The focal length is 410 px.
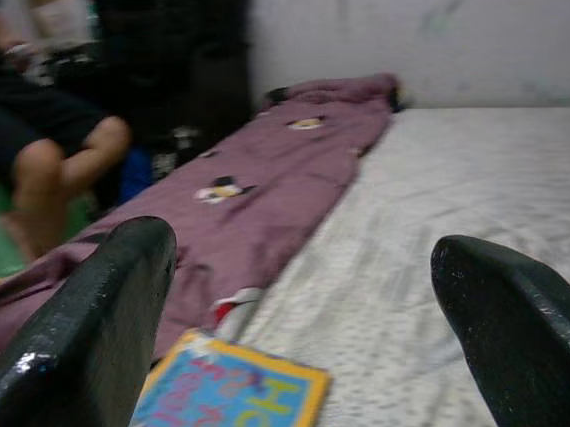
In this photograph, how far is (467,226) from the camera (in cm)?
66.2

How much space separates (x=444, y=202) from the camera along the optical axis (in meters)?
0.748

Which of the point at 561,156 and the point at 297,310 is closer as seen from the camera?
the point at 297,310

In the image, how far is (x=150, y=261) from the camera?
8.3 cm

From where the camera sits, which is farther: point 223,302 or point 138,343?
point 223,302

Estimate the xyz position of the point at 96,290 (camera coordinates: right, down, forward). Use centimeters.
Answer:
(-3.0, 1.2, 6.4)

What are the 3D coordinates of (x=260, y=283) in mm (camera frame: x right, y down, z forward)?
(-35, 98, 564)

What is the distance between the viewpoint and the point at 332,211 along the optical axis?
77.1cm

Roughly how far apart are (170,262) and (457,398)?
38.7 centimetres

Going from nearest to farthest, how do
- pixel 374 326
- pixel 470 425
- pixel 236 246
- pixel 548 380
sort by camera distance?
pixel 548 380
pixel 470 425
pixel 374 326
pixel 236 246

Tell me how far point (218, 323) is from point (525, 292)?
1.524 ft

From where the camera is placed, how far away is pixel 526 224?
2.123 feet

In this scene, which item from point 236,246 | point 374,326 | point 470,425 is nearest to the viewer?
point 470,425

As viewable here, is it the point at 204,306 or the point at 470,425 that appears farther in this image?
the point at 204,306

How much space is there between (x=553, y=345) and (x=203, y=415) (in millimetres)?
393

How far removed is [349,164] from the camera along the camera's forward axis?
2.987ft

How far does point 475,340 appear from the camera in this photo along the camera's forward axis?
3.29 inches

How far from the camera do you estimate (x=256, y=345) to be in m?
0.488

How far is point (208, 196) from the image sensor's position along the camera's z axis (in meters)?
0.849

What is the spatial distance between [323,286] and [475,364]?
1.621ft

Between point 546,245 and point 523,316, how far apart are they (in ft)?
2.049

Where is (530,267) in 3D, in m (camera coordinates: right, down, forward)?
(0.044, 0.010, 0.073)

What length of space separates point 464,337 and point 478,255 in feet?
0.064
